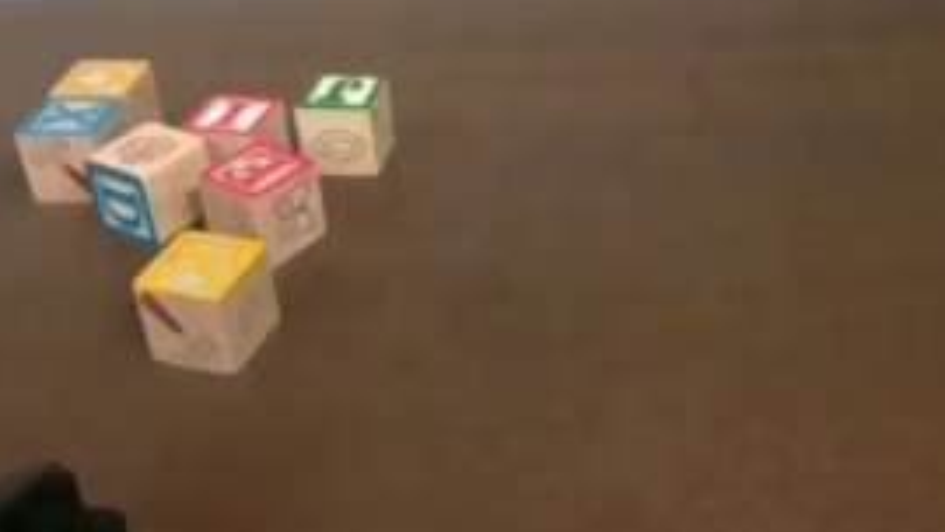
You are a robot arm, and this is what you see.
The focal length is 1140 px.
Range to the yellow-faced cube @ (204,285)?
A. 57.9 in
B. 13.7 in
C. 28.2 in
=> B
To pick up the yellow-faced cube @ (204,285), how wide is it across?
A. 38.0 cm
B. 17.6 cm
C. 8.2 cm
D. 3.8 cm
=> D
